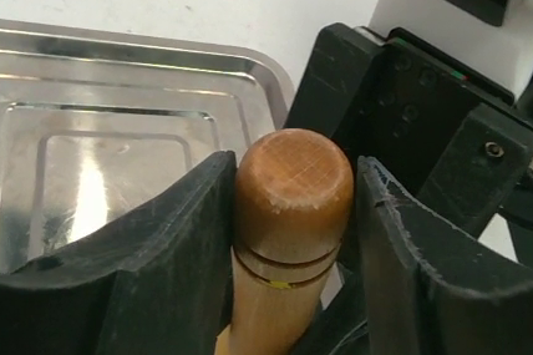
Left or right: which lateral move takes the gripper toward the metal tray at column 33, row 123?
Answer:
left
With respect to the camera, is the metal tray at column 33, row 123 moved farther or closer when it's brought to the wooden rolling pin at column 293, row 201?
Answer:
closer
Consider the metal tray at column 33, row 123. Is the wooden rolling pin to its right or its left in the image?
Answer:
right
